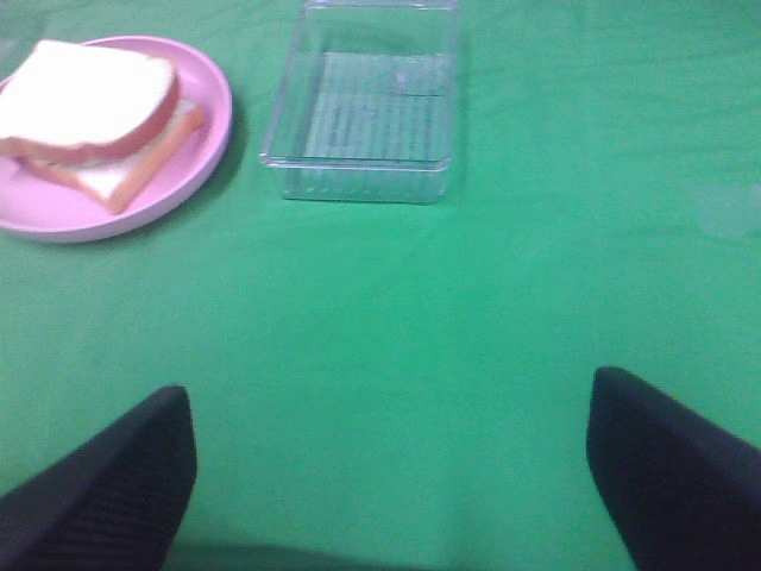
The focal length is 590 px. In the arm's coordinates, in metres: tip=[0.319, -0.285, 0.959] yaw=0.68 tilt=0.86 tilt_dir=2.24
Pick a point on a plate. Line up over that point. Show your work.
Plate: pixel (43, 211)
Going straight down, the gripper lands at: (373, 544)
Offset right in the image ≈ -0.242 m
Offset up in the image ≈ 0.225 m
Image right, in the arm's axes = (cos(yaw), sin(yaw)) = (cos(0.68), sin(0.68)) = (0.778, 0.629)
Image up, in the arm's axes = (-sin(yaw), cos(yaw)) = (-0.629, 0.778)
Move = offset right × image right + offset up × image up = -0.242 × (0.778, 0.629) + 0.225 × (-0.629, 0.778) = (-0.330, 0.023) m
New position = tip + move = (0.319, -0.285) + (-0.330, 0.023) = (-0.011, -0.262) m
Length of the move = √((-0.330)² + 0.023²) = 0.331 m
Already lined up (within 0.02 m)? 0.331 ≥ 0.02, so no
